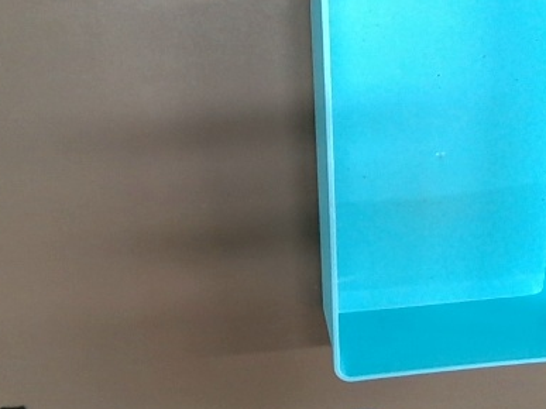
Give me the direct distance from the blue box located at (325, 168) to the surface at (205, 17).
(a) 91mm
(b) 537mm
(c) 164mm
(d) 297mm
c
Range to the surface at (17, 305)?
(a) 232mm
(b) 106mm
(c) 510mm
c
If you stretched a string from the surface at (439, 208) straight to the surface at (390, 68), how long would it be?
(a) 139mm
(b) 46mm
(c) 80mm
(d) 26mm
a
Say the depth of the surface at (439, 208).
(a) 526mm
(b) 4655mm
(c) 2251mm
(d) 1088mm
a
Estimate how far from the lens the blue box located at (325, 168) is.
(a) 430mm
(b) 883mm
a
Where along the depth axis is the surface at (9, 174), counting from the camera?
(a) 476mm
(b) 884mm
a
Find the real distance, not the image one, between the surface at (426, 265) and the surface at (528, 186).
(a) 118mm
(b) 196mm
a
